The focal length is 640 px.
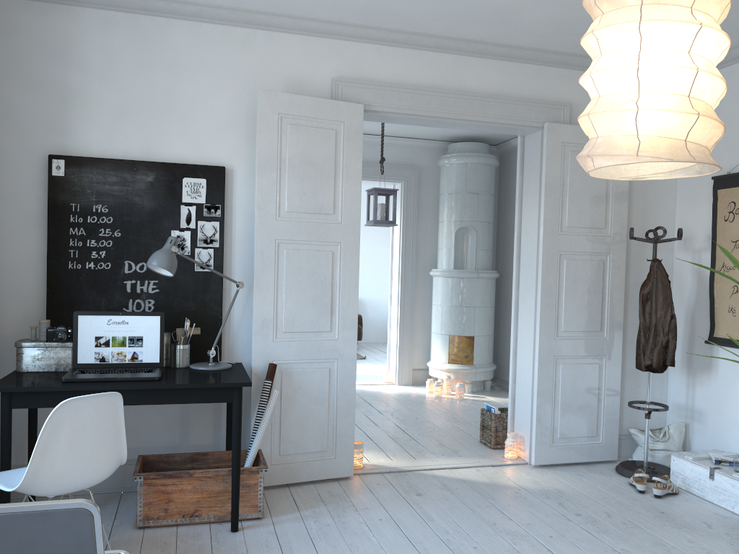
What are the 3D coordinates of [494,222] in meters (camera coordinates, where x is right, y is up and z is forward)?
(1.49, 0.79, 7.64)

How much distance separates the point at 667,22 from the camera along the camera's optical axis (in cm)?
141

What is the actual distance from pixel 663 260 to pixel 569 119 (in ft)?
4.14

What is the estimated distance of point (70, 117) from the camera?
3583mm

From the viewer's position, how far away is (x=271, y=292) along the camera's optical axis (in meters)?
3.77

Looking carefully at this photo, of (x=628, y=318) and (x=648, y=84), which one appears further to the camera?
(x=628, y=318)

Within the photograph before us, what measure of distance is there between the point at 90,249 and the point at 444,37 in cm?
250

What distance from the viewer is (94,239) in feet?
11.8

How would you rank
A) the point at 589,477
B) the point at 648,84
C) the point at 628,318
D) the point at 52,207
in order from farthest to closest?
the point at 628,318
the point at 589,477
the point at 52,207
the point at 648,84

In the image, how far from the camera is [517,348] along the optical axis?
4668 millimetres

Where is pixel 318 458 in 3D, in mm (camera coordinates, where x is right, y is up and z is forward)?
(-313, -1044, 3934)

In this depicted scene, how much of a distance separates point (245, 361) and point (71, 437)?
4.95 feet

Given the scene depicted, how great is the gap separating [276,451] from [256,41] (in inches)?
97.1

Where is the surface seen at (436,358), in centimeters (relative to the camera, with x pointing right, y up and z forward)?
(74, -77, 710)

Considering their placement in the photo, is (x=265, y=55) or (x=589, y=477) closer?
(x=265, y=55)

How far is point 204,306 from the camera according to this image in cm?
376

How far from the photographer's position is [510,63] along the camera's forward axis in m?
4.30

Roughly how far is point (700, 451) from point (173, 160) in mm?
3784

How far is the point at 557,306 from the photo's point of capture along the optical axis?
4.37m

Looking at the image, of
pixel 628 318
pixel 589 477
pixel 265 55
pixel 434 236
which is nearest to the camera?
pixel 265 55

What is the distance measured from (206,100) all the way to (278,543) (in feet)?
8.19

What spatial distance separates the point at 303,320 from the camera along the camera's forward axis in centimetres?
385

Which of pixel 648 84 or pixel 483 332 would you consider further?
pixel 483 332
